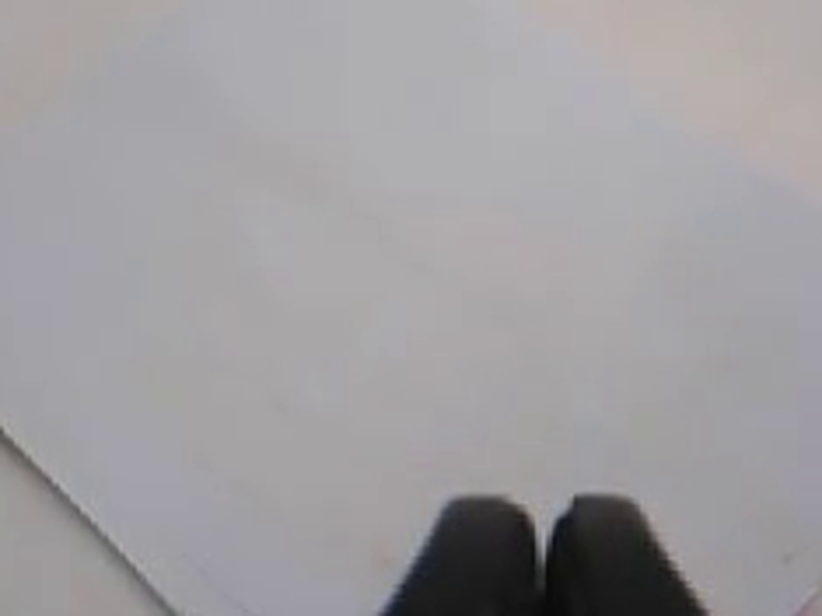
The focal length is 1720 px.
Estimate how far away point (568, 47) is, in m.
0.609
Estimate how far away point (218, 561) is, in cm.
51.1
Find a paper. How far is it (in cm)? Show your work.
Location: (334, 264)
Edge pixels: (158, 590), (641, 107)
Span in pixels = √((641 − 158)² + (590 − 107)²) = 683 px
Actual span ≈ 22.4 cm
Depth = focal length × actual span ÷ span in pixels = 1720 × 22.4 ÷ 683 = 56.4 cm
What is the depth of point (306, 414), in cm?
53.6
